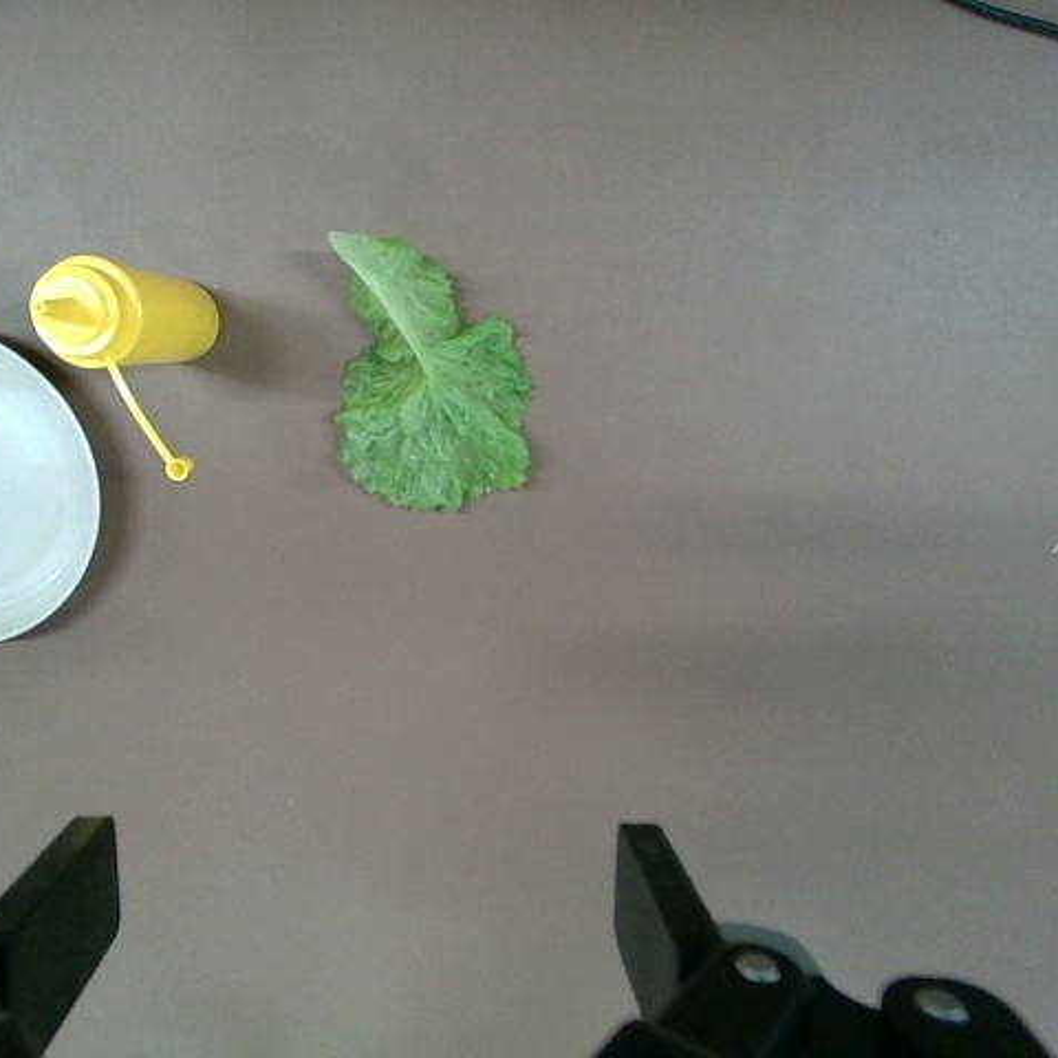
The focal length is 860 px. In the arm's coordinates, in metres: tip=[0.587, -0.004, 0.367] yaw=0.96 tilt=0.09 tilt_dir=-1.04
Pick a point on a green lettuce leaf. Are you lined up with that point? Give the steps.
Green lettuce leaf: pixel (433, 395)
Spot straight below the gripper: (428, 513)
Error right in the image ≈ 0.003 m
Error up in the image ≈ 0.072 m
Image right, in the arm's axes = (cos(yaw), sin(yaw)) = (cos(0.96), sin(0.96)) = (0.574, 0.819)
Image up, in the arm's axes = (-sin(yaw), cos(yaw)) = (-0.819, 0.574)
Move = error right · image right + error up · image up = 0.003 · (0.574, 0.819) + 0.072 · (-0.819, 0.574) = (-0.057, 0.044) m
Goal = tip + move = (0.587, -0.004) + (-0.057, 0.044) = (0.530, 0.040) m
Distance to move = √((-0.057)² + 0.044²) = 0.072 m
Lined up (within 0.02 m)? 0.072 ≥ 0.02, so no
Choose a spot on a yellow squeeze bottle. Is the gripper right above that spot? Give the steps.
Yellow squeeze bottle: pixel (128, 316)
Spot straight below the gripper: (428, 513)
Error right in the image ≈ -0.125 m
Error up in the image ≈ 0.113 m
Image right, in the arm's axes = (cos(yaw), sin(yaw)) = (cos(0.96), sin(0.96)) = (0.574, 0.819)
Image up, in the arm's axes = (-sin(yaw), cos(yaw)) = (-0.819, 0.574)
Move = error right · image right + error up · image up = -0.125 · (0.574, 0.819) + 0.113 · (-0.819, 0.574) = (-0.164, -0.038) m
Goal = tip + move = (0.587, -0.004) + (-0.164, -0.038) = (0.423, -0.042) m
Distance to move = √((-0.164)² + (-0.038)²) = 0.168 m
Lined up (within 0.02 m)? 0.168 ≥ 0.02, so no
